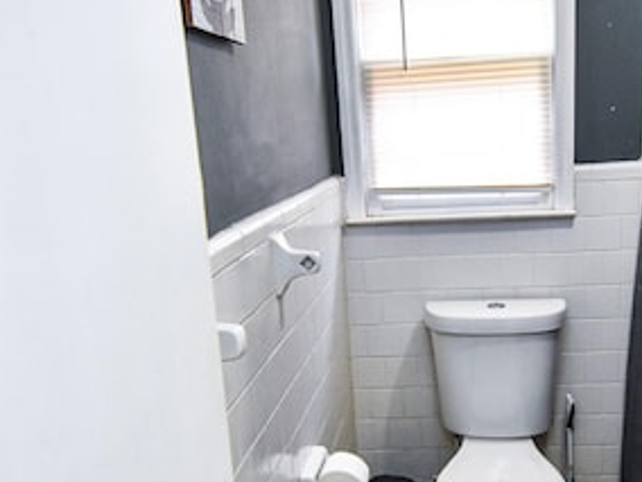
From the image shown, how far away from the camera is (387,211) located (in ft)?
7.70

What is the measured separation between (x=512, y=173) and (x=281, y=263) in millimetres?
1077

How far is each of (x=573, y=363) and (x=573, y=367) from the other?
0.05 feet

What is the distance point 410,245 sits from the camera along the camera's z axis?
7.59ft

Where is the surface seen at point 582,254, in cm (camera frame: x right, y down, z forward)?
(84, 4, 220)

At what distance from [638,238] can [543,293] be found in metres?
0.34

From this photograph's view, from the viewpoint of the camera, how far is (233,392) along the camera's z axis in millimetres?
1151

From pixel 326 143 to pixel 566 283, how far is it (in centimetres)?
87

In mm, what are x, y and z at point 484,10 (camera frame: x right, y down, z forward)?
(508, -700, 2191)

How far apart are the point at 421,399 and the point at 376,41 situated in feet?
3.82

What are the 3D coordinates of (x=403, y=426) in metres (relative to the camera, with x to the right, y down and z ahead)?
(0.29, 0.64, 2.40)

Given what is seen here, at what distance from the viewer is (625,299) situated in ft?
7.16

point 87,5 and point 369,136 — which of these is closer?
point 87,5

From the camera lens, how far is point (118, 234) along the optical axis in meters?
0.56

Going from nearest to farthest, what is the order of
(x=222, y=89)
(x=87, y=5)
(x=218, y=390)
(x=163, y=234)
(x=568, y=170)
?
(x=87, y=5) → (x=163, y=234) → (x=218, y=390) → (x=222, y=89) → (x=568, y=170)

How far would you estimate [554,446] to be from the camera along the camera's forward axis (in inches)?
90.4

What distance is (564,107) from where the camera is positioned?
7.07 ft

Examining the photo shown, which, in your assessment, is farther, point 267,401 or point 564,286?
point 564,286

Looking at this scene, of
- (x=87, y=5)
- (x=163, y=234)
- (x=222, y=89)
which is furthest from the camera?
(x=222, y=89)

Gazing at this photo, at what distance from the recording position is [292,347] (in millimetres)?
1604

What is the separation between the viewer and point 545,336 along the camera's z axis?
6.90 ft

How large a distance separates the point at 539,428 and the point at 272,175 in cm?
117

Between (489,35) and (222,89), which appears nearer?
(222,89)
